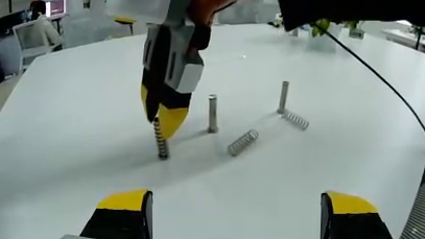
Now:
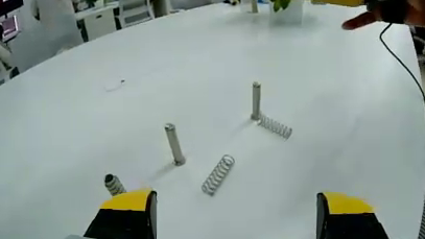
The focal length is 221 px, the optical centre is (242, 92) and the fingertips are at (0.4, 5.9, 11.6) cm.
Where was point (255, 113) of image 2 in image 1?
[280, 107]
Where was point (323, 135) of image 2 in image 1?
[334, 132]
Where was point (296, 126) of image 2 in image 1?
[313, 121]
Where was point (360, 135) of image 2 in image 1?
[367, 139]
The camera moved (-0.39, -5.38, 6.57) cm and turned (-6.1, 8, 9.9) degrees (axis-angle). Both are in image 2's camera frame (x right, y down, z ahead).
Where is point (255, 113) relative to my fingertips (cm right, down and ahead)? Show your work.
In image 1: (280, 107)
Lens distortion: small
Corrected for the turn = (280, 107) rotated by (6.1, -8, -9.9) degrees = (249, 79)
Disparity in y = 79 - 113 = -34 px
Pixels from centre = 79 - 92 = -13 px
Depth = (focal length · move down - pixels from centre · move ahead) / disparity = (221 · (-5.38) - (-13) · 6.57) / (-34) = (-1188.98 - (-85.41)) / (-34) = -1103.57 / (-34) = 32.5 cm
Right of the camera = (x - centre x) · depth / focal length = (255 - 242) · 32.5 / 221 = 1.9 cm
Down from the camera = (y - centre y) · depth / focal length = (113 - 92) · 32.5 / 221 = 3.1 cm
Offset = (right, down, depth) - fingertips = (1.9, 3.1, 32.5) - (0.4, 5.9, 11.6) = (1.5, -2.8, 20.9) cm
Would the fingertips close on that exact spot? no
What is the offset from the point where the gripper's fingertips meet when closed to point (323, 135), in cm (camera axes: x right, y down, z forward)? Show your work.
In image 1: (334, 132)
Lens distortion: small
Corrected for the turn = (334, 132) rotated by (6.1, -8, -9.9) degrees = (302, 94)
Disparity in y = 94 - 135 = -41 px
Pixels from centre = 94 - 92 = 2 px
Depth = (focal length · move down - pixels from centre · move ahead) / disparity = (221 · (-5.38) - 2 · 6.57) / (-41) = (-1188.98 - 13.14) / (-41) = -1202.12 / (-41) = 29.3 cm
Right of the camera ≈ 11.4 cm
Down from the camera ≈ 6.0 cm
Offset = (right, down, depth) - fingertips = (11.4, 6.0, 29.3) - (0.4, 5.9, 11.6) = (11.0, 0.1, 17.7) cm
Would the fingertips close on that exact spot? no
